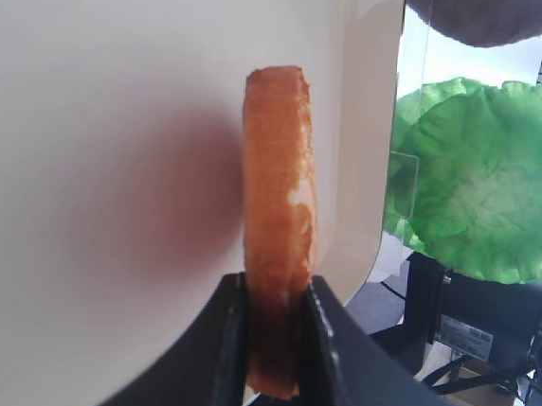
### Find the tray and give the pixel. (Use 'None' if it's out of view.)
107,123

